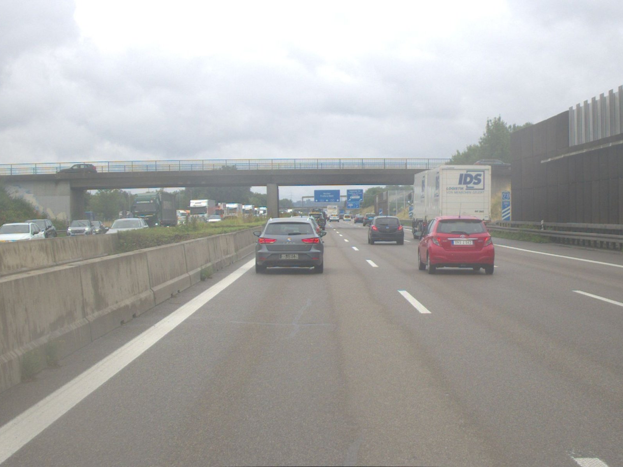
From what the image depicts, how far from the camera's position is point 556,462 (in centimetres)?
807

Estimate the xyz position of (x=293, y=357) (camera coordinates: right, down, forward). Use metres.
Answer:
(-0.20, 1.30, 14.13)

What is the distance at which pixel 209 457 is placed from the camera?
8313 millimetres

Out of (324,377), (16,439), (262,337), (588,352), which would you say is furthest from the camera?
(262,337)

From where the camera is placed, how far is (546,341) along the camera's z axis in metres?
15.8

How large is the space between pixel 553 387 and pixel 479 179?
54549mm

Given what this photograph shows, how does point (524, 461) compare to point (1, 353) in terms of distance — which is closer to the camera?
point (524, 461)

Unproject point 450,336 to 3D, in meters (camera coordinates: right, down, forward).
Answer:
(1.72, 1.27, 16.55)

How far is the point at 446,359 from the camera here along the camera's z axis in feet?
45.9

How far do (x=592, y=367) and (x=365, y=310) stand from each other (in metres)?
7.73

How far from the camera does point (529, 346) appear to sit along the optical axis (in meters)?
15.2

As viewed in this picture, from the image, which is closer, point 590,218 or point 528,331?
point 528,331

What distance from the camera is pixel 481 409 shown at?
10.3 meters

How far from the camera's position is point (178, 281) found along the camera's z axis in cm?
2341

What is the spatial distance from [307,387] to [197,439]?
2858 millimetres

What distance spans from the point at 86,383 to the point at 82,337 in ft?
8.47

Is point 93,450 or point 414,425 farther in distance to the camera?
point 414,425

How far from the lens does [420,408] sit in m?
10.5

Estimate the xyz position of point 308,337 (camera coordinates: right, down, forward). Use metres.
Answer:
(-0.03, 1.25, 16.11)

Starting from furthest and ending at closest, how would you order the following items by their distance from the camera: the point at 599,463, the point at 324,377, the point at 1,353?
the point at 324,377, the point at 1,353, the point at 599,463

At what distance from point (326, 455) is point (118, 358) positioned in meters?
5.88

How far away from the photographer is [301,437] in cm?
913

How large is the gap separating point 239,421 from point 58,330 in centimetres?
409
